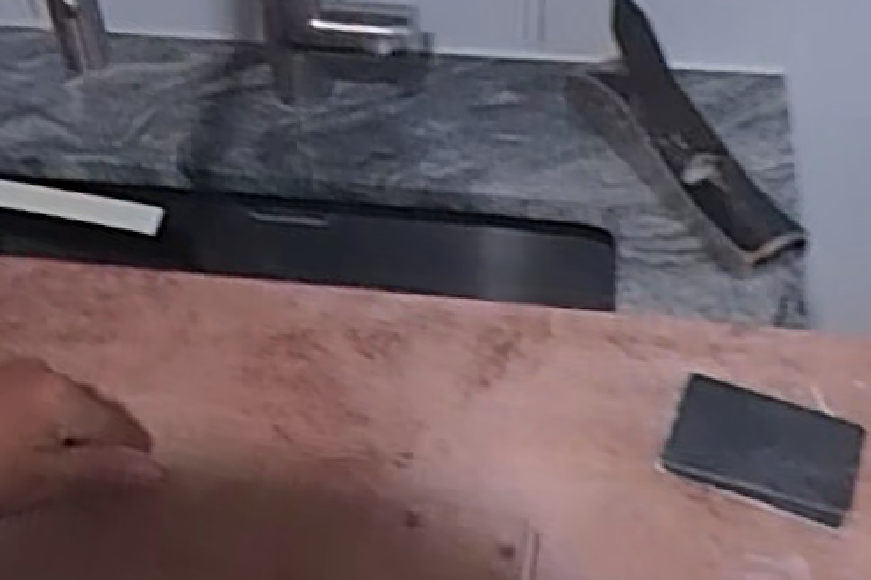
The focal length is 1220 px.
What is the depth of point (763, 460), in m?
0.642
